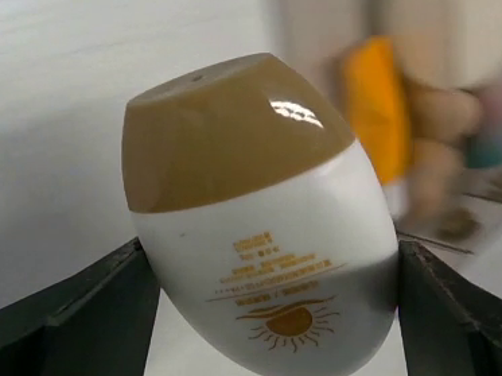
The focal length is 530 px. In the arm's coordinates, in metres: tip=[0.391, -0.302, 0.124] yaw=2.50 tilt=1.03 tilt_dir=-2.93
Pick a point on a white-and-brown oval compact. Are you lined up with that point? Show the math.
White-and-brown oval compact: at (260, 227)
Where the gripper would land, going straight down: (277, 250)
Offset right in the picture: about -0.023 m
Offset up in the picture: about 0.014 m
Picture right, in the arm's axes = (cos(yaw), sin(yaw)) = (cos(2.50), sin(2.50)) = (-0.801, 0.598)
Picture up, in the arm's axes = (-sin(yaw), cos(yaw)) = (-0.598, -0.801)
Move = offset right * picture right + offset up * picture up = -0.023 * (-0.801, 0.598) + 0.014 * (-0.598, -0.801) = (0.010, -0.025) m
New position = tip + move = (0.391, -0.302) + (0.010, -0.025) = (0.401, -0.327) m
Distance to move = sqrt(0.010^2 + (-0.025)^2) = 0.027 m
Lined up (within 0.02 m)? 0.027 >= 0.02, so no
